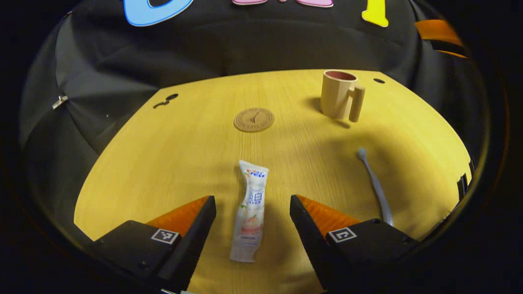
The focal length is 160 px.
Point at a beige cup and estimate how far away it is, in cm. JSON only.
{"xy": [342, 90], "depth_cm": 26.3}
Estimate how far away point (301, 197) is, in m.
0.138
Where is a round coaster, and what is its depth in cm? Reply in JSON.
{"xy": [253, 120], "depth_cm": 34.5}
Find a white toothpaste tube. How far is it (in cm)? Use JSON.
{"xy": [249, 220], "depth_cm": 14.7}
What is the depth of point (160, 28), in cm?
36.3
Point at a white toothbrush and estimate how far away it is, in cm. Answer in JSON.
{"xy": [360, 155], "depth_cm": 22.3}
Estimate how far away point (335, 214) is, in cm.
9.5
